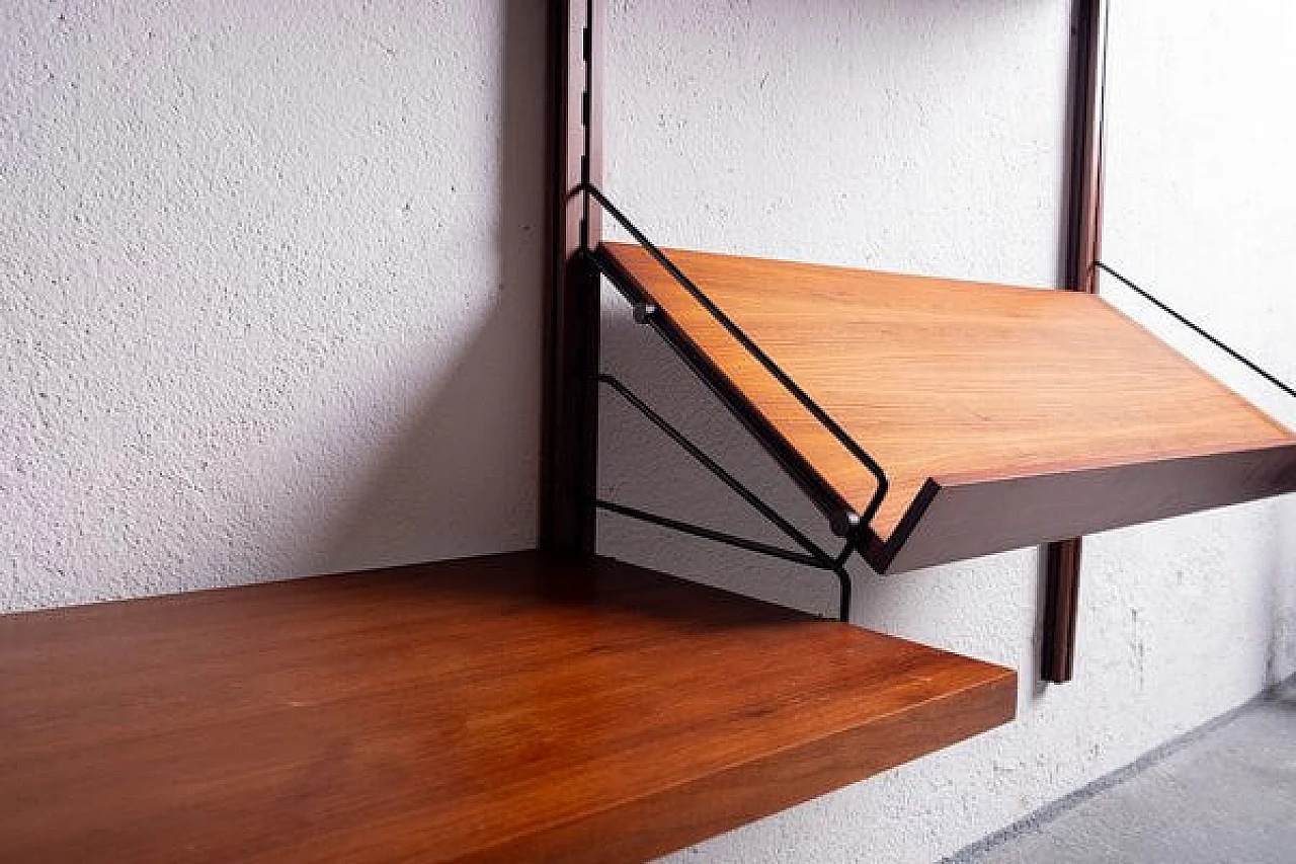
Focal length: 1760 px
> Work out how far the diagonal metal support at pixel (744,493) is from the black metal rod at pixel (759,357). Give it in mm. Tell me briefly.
Looks like 98 mm.
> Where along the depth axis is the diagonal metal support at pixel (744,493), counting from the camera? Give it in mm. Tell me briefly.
It's 1144 mm away.
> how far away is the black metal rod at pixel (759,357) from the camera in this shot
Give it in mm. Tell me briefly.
The depth is 1099 mm.
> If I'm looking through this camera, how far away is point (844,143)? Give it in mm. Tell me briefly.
Close to 1510 mm.
